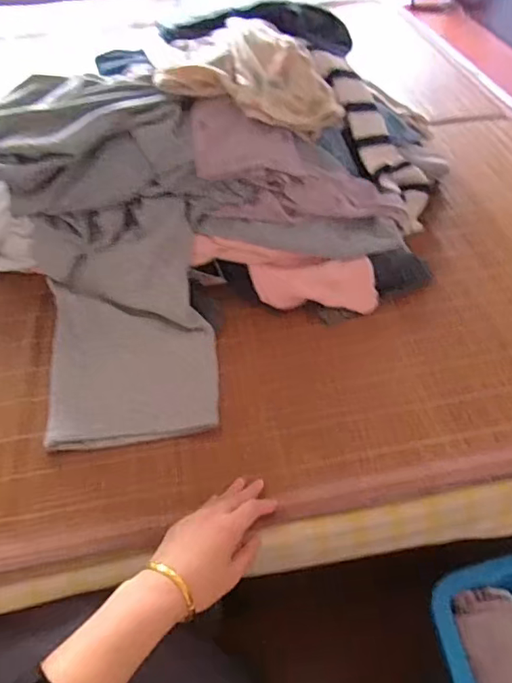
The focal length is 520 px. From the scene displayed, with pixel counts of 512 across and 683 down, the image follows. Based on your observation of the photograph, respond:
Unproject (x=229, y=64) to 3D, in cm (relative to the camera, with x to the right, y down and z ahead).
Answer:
(-3.2, -34.5, 65.2)

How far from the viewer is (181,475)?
55.9 cm

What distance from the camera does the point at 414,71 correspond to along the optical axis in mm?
1209

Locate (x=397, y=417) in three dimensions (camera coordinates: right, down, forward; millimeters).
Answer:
(164, 88, 604)

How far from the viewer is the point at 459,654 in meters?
0.56

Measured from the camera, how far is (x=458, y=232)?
81.6 cm

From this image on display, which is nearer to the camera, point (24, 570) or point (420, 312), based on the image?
point (24, 570)

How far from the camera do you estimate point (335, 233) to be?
2.330ft

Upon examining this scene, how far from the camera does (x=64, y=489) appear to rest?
552 millimetres

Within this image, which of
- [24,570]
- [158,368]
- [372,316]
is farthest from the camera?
[372,316]

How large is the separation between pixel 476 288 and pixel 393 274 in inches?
4.93

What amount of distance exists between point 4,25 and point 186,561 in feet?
5.30

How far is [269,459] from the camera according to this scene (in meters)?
0.57

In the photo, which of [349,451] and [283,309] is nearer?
[349,451]

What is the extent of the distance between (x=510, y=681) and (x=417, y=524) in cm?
21.4

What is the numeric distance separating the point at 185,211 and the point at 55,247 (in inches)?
7.32

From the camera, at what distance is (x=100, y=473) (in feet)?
1.84

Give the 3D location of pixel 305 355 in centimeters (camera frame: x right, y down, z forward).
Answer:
(6.3, 1.8, 67.3)

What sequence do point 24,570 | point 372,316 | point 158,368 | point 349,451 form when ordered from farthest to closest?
point 372,316 → point 158,368 → point 349,451 → point 24,570

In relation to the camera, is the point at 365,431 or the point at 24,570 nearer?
the point at 24,570

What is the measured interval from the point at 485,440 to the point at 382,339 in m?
0.18

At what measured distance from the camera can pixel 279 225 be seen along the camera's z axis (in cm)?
69.0

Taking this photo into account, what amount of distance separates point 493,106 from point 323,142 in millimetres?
533
